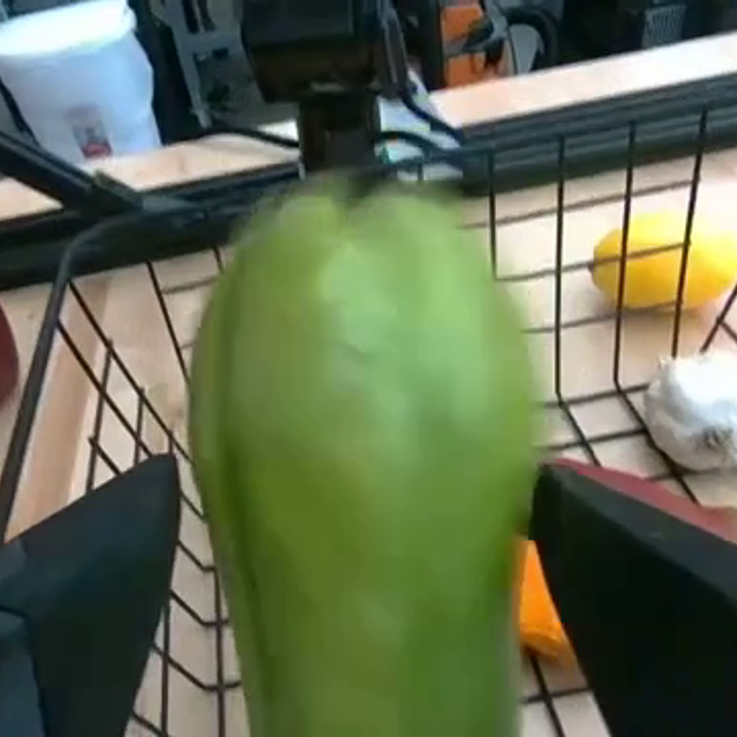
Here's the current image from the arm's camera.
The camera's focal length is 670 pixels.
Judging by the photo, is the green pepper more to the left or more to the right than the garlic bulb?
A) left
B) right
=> A
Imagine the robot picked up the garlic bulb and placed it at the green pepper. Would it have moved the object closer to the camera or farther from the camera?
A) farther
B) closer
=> B
